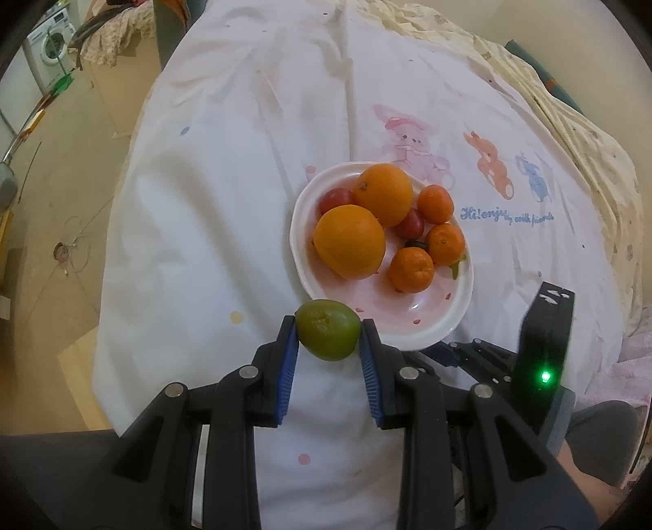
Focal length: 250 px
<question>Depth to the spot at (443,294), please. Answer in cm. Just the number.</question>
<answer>24.1</answer>
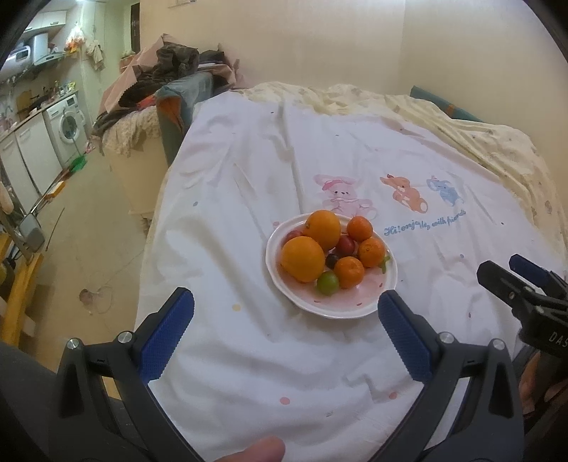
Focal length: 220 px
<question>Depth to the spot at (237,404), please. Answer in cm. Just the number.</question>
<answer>15.9</answer>
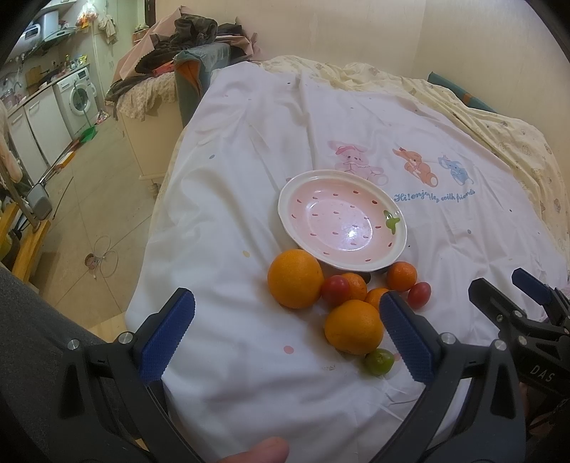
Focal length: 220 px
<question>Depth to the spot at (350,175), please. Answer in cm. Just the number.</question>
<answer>37.3</answer>
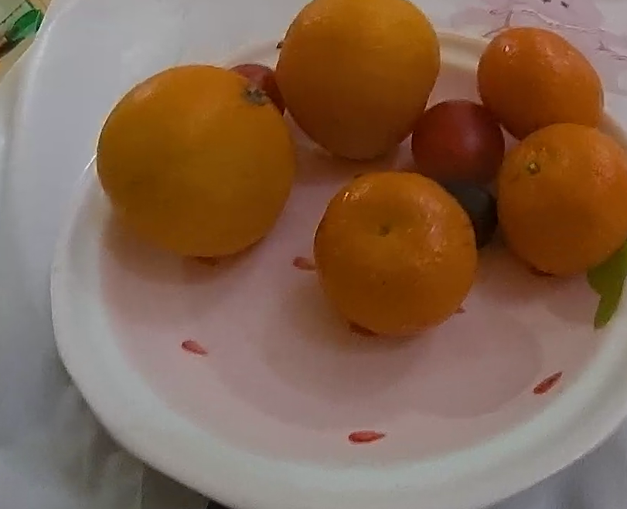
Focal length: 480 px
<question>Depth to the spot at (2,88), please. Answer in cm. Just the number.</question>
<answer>23.8</answer>
